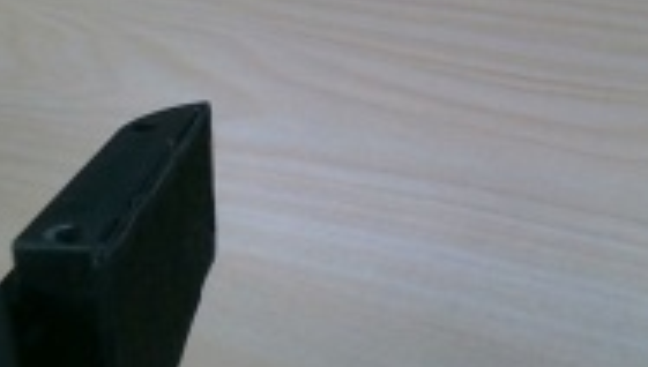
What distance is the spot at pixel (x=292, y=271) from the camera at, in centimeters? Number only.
22.1
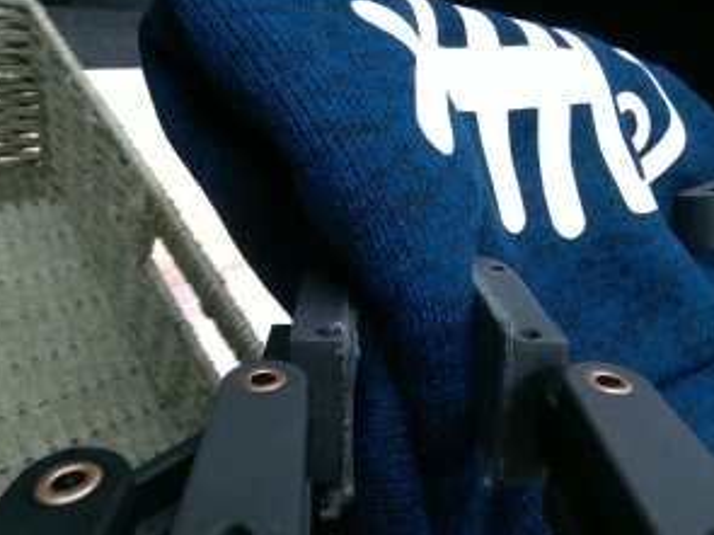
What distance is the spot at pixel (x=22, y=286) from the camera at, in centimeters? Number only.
28.8
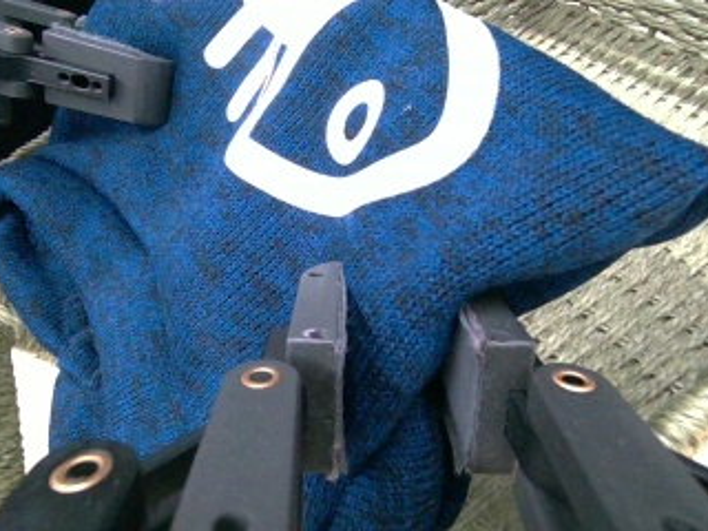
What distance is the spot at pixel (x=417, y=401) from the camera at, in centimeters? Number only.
9.1
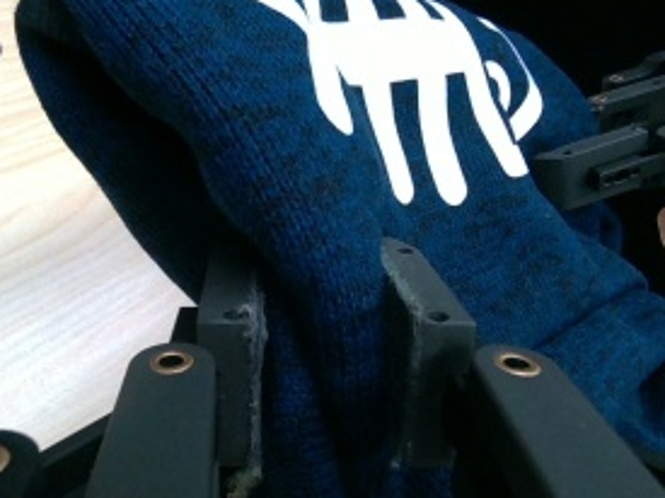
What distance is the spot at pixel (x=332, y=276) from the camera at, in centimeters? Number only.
8.4
